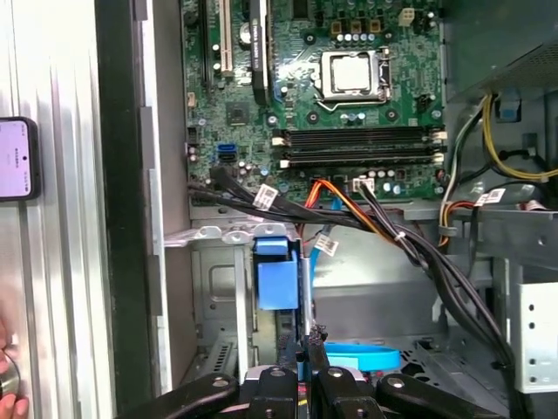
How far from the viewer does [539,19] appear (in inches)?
8.54

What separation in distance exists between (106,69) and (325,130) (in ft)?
0.655

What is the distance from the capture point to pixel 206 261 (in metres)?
0.342

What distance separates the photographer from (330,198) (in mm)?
323

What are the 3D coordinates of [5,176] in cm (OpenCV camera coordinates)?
(-26.3, -3.5, 32.8)

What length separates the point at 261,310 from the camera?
0.194 meters

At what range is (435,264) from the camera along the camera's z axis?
0.254m

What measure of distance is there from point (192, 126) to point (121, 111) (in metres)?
0.153

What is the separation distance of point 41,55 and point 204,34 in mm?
169

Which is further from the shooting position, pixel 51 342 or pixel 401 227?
pixel 51 342

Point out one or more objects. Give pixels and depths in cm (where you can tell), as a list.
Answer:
- flat light-blue cable [362,356]
- disk [277,279]: 18.9 cm

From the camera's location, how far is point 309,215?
10.35 inches

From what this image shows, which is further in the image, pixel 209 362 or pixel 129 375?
pixel 209 362

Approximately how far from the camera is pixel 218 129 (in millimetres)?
324

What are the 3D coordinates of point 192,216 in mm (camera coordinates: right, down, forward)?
(-84, 3, 333)

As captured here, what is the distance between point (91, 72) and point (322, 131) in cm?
23.5

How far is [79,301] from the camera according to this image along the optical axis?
0.345 metres

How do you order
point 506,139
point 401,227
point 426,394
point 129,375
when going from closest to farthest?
1. point 426,394
2. point 129,375
3. point 401,227
4. point 506,139
